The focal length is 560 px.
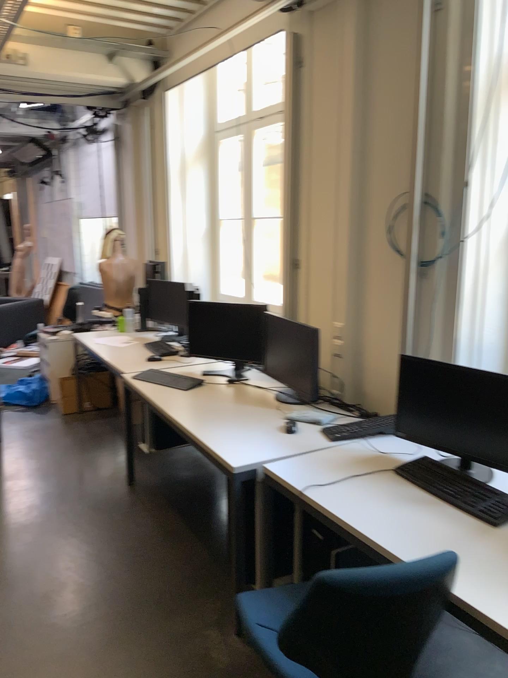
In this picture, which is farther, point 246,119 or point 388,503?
point 246,119

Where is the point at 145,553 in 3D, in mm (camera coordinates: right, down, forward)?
(-543, 1122, 2852)

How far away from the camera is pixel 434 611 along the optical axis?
56.2 inches

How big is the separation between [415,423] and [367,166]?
4.35 feet

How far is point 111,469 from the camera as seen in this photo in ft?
12.6

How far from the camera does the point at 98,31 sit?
4.53 m

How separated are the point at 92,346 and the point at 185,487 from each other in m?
1.52

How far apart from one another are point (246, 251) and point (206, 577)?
1.96 metres

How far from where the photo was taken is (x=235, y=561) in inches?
88.7

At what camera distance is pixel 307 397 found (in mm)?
2857

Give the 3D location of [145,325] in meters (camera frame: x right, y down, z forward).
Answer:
(-0.91, -0.05, 4.77)

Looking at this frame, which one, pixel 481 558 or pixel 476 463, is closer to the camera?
pixel 481 558

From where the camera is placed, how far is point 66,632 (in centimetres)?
230

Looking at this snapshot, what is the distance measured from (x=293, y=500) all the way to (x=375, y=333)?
1.16m

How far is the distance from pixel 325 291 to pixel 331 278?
0.29ft

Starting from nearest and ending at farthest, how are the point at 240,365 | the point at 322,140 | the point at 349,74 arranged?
1. the point at 349,74
2. the point at 322,140
3. the point at 240,365

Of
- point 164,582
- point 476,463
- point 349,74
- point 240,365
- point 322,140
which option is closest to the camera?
point 476,463

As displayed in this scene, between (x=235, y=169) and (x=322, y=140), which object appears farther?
(x=235, y=169)

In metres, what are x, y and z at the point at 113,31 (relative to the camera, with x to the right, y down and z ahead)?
(-1.14, -2.45, 4.61)

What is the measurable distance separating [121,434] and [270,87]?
9.66 ft

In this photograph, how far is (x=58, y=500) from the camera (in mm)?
3410

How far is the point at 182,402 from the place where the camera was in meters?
2.95

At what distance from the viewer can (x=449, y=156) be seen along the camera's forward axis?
7.95 ft
